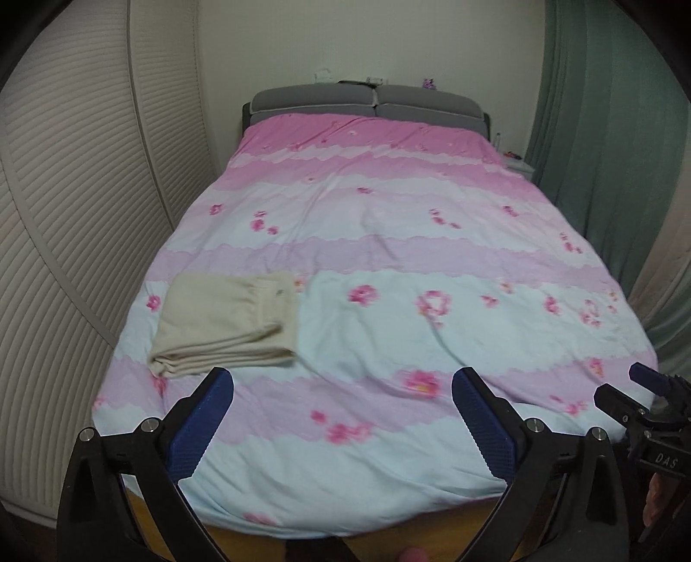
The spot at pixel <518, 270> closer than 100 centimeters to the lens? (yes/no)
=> yes
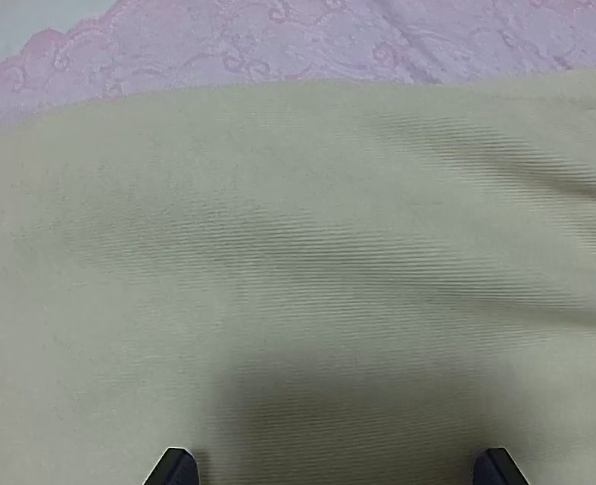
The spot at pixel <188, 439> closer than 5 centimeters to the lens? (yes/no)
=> no
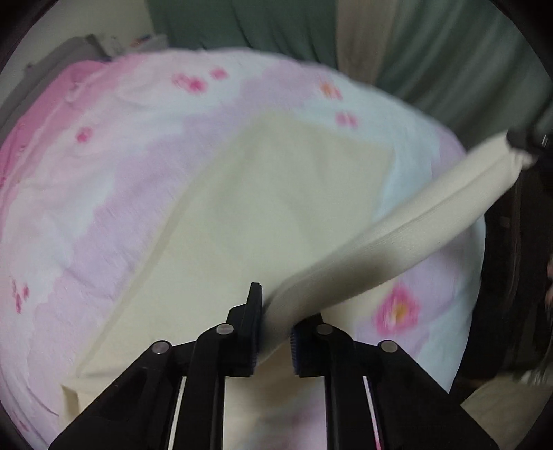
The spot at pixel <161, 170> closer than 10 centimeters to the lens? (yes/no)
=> no
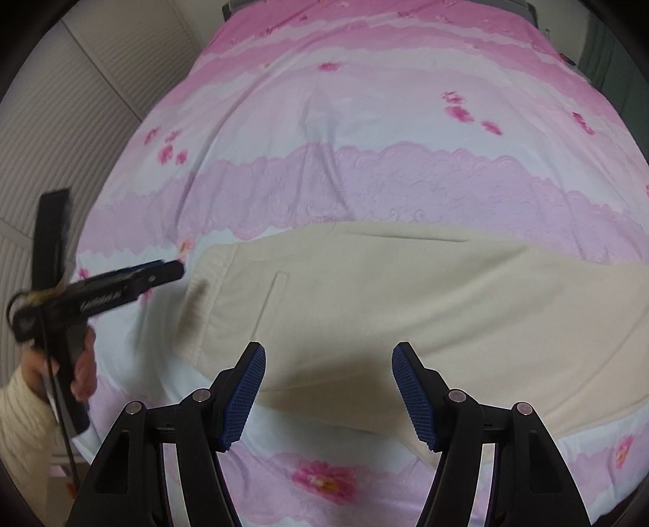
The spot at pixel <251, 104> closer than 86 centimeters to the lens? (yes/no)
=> yes
